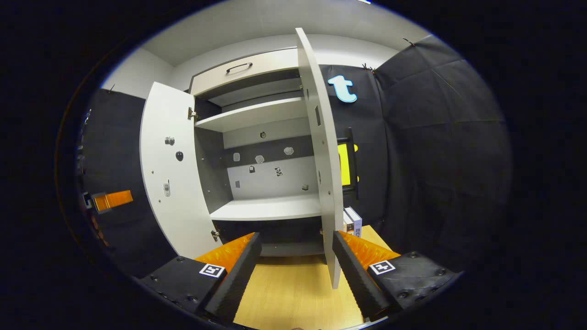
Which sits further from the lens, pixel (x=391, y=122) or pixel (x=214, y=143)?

pixel (x=391, y=122)

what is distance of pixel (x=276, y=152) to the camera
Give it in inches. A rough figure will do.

28

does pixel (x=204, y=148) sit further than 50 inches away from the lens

No.

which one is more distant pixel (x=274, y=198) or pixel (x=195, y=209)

pixel (x=274, y=198)

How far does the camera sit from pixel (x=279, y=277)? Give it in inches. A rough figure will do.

17

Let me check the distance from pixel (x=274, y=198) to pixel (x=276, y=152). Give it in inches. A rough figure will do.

10

